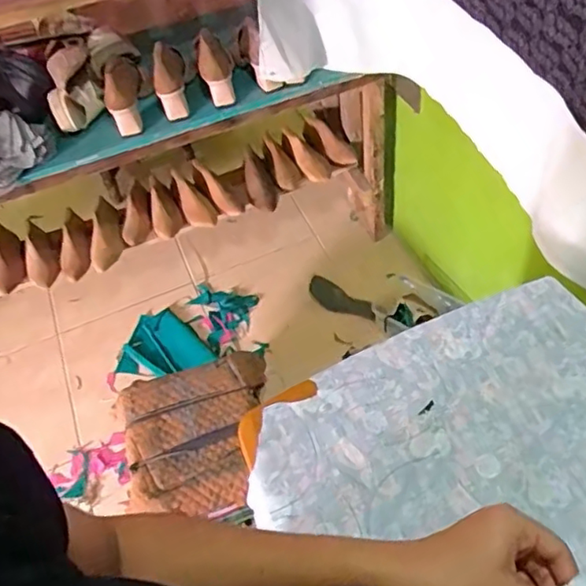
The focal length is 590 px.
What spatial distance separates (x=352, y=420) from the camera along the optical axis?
67.4cm

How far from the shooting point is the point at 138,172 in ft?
6.766

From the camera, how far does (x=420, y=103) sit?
56.34 inches

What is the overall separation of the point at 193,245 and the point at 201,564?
159.5cm

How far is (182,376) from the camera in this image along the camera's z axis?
1.290m

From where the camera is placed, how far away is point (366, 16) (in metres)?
1.299

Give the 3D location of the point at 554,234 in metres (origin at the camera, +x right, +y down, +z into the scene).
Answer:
(0.423, -0.094, 0.907)

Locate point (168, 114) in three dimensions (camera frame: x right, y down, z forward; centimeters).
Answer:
(-25.9, -37.7, 126.2)

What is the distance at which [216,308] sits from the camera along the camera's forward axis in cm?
175.4

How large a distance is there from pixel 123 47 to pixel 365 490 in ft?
3.558

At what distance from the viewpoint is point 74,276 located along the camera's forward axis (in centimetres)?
160.0

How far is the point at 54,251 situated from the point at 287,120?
795mm

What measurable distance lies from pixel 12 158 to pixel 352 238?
99.8 centimetres

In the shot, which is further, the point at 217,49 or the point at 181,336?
the point at 181,336

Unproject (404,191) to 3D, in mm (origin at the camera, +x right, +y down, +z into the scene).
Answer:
(332, -297, 1698)

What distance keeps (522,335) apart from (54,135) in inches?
40.85

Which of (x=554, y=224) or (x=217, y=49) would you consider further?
(x=217, y=49)

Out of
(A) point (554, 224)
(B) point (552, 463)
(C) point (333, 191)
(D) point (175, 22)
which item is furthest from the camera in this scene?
(C) point (333, 191)

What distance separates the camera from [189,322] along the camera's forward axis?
1.737m

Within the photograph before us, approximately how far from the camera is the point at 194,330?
1.699m

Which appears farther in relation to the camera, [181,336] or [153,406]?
[181,336]

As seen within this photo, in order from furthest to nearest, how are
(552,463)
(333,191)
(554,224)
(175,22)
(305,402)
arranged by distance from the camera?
1. (333,191)
2. (175,22)
3. (554,224)
4. (305,402)
5. (552,463)

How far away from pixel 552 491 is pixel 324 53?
1056 millimetres
